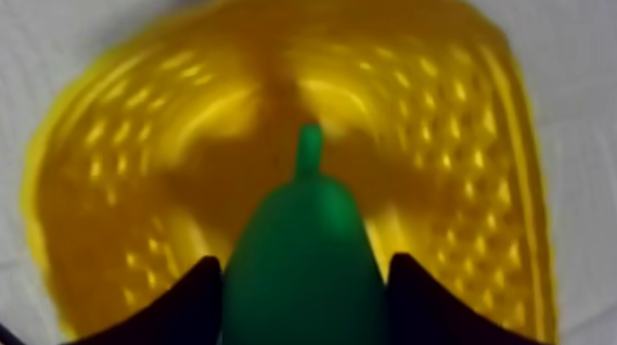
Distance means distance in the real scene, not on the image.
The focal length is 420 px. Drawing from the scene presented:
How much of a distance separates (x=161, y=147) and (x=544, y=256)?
18.6 centimetres

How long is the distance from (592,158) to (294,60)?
213 millimetres

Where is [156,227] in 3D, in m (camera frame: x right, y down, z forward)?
(-0.077, 0.028, 0.203)

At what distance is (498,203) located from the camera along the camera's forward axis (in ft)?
0.54

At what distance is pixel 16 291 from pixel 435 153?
271mm

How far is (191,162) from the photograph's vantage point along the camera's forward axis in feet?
0.71

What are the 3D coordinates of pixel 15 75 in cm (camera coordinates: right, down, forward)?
(-18.0, -5.9, 20.8)

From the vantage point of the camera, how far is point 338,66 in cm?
20.6

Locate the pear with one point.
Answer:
[303, 273]

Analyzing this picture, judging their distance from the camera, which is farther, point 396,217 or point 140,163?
point 396,217

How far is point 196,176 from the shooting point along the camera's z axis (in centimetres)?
21.8

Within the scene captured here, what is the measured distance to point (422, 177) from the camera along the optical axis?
0.21 m

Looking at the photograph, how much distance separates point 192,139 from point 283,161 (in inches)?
1.95

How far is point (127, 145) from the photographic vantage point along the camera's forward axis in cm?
17.7

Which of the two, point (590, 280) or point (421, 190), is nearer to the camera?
point (421, 190)

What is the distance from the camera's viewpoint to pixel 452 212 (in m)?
0.20

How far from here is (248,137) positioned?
0.718ft

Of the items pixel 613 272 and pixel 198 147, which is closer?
pixel 198 147
